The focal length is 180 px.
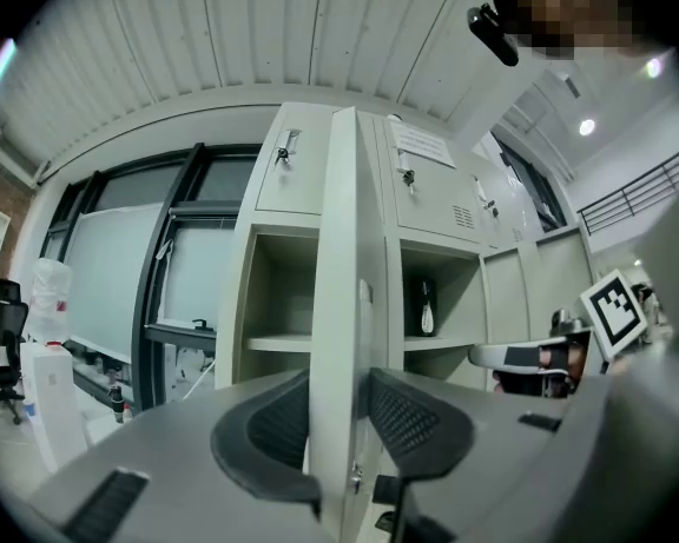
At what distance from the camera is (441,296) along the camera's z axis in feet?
1.799

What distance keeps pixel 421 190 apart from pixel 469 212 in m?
0.164

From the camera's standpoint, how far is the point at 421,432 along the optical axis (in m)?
0.050

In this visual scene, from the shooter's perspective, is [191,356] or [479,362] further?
[191,356]

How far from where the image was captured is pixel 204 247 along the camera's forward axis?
101.9cm

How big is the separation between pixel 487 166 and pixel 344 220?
0.846 metres

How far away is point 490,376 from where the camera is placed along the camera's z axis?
306 mm

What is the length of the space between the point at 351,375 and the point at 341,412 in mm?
19

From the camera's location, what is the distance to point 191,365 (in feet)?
3.098

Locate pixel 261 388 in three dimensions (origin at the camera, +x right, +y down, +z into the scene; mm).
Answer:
(-33, 48, 62)

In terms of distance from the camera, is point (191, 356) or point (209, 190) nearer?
point (191, 356)

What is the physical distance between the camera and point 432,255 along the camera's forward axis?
0.489 metres

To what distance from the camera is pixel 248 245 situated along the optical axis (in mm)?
302

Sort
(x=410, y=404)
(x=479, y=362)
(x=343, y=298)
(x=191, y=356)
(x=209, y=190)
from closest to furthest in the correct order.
(x=410, y=404)
(x=343, y=298)
(x=479, y=362)
(x=191, y=356)
(x=209, y=190)

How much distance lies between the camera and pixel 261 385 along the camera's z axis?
64 millimetres

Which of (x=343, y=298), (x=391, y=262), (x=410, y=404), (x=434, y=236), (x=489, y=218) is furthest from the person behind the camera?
(x=489, y=218)

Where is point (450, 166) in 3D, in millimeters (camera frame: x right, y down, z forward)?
(352, -339, 472)

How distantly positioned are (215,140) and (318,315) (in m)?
1.932

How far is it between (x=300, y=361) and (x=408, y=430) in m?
0.631

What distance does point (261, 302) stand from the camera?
1.469 ft

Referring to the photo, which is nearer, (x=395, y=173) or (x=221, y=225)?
(x=395, y=173)

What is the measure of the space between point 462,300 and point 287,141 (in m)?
0.644

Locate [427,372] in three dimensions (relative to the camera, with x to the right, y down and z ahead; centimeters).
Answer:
(32.3, 37.0, 55.6)
